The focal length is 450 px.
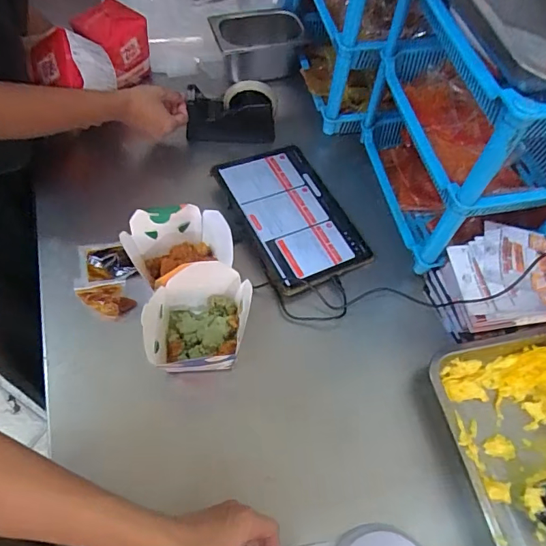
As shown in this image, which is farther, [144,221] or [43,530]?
[144,221]

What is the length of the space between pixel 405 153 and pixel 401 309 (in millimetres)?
275

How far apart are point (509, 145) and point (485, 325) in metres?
0.243

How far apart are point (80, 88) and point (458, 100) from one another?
1.776 feet

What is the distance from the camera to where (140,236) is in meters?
0.632

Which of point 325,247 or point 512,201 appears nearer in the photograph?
point 512,201

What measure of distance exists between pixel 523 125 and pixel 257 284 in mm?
391

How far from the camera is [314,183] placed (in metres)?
0.760

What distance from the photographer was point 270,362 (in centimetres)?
68.4

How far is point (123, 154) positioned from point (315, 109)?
1.232 ft

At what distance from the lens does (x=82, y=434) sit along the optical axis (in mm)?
703

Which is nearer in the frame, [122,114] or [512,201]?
[512,201]

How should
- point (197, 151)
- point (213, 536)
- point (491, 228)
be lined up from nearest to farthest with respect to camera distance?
point (213, 536), point (491, 228), point (197, 151)

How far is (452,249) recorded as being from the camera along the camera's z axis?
24.49 inches

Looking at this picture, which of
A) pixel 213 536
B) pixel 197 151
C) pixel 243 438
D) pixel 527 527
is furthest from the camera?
pixel 197 151

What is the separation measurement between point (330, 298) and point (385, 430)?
8.31 inches

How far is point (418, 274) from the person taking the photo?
68.1cm

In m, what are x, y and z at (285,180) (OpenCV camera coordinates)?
(0.022, -0.153, 0.755)

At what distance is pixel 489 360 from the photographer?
24.55 inches

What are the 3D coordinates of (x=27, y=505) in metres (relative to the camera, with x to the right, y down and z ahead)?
(-0.196, 0.186, 0.363)

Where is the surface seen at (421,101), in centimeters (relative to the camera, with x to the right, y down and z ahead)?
(21.9, -25.2, 67.0)

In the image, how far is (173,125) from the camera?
2.461 feet

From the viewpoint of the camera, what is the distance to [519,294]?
0.589 meters
